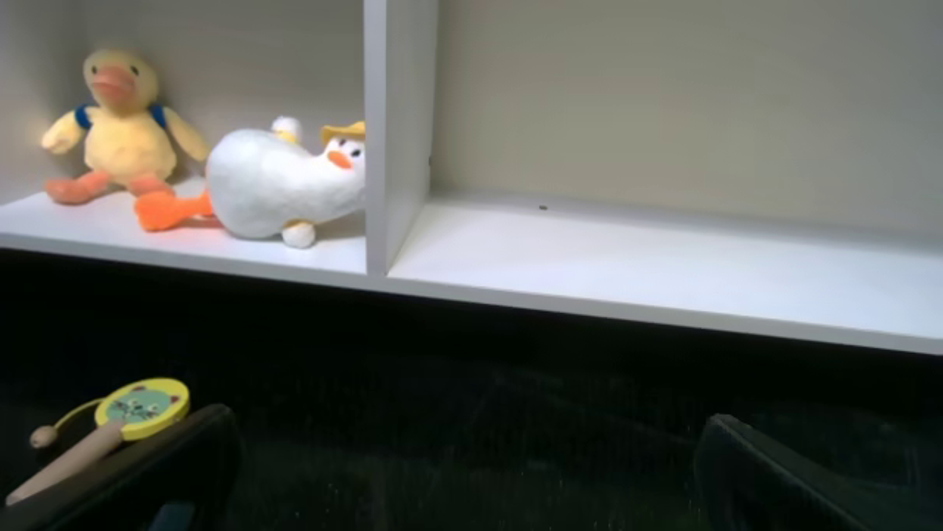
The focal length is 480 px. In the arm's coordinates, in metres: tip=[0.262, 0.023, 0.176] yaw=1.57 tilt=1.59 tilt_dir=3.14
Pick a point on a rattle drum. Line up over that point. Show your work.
Rattle drum: pixel (109, 421)
Spot straight below the gripper: below the image
Gap right in the image ≈ -0.206 m
Gap up in the image ≈ 0.132 m
Image right, in the arm's axes = (cos(yaw), sin(yaw)) = (cos(1.57), sin(1.57)) = (0.001, 1.000)
Image up, in the arm's axes = (-sin(yaw), cos(yaw)) = (-1.000, 0.001)
Move = gap right × image right + gap up × image up = -0.206 × (0.001, 1.000) + 0.132 × (-1.000, 0.001) = (-0.132, -0.206) m
Target = tip + move = (0.262, 0.023) + (-0.132, -0.206) = (0.130, -0.183) m
Length of the move = √((-0.132)² + (-0.206)²) = 0.245 m
Lined up already (within 0.02 m)? 0.245 ≥ 0.02, so no
